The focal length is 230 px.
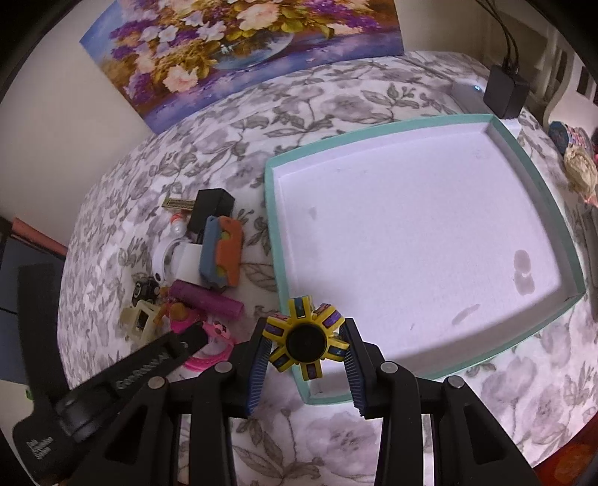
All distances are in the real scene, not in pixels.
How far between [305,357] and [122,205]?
518 millimetres

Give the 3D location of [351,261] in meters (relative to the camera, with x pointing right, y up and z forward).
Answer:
(0.042, 0.001, 0.198)

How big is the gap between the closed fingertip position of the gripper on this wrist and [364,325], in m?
0.072

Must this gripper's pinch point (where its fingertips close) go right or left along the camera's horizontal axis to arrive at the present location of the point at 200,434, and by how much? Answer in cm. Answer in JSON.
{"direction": "left", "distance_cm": 2.9}

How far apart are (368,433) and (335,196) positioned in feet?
0.737

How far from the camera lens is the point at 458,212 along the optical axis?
0.180 metres

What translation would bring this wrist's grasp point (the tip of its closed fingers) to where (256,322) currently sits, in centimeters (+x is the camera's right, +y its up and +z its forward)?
(-4.6, -2.0, 8.2)

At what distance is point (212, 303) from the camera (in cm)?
21.2

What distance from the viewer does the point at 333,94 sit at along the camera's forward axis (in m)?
0.277

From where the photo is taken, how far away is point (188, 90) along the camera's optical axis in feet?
1.126

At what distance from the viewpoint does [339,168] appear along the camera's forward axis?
23.0cm

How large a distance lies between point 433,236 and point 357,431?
184 millimetres

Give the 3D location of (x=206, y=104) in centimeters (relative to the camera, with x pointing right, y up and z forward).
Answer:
(-21.4, 35.0, 38.3)

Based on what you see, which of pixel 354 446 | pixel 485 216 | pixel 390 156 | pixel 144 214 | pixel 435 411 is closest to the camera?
pixel 435 411

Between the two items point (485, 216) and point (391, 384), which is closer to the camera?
point (391, 384)

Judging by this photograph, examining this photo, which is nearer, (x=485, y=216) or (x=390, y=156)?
(x=485, y=216)

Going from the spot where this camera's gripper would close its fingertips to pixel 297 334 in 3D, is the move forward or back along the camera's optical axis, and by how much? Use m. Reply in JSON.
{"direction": "back", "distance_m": 0.034}

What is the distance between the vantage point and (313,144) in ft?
0.707

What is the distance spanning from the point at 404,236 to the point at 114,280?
1.477 feet

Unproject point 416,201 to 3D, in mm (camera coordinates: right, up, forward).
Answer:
(108, 59, 195)

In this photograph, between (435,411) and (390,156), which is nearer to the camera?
(435,411)

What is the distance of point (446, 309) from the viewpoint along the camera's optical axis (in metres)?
0.162

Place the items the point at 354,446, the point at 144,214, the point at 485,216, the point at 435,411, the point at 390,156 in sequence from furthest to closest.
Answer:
1. the point at 144,214
2. the point at 390,156
3. the point at 485,216
4. the point at 354,446
5. the point at 435,411

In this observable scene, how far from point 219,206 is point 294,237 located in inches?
3.73

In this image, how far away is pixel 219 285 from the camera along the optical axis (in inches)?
8.37

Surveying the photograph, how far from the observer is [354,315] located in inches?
7.25

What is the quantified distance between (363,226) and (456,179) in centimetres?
11.8
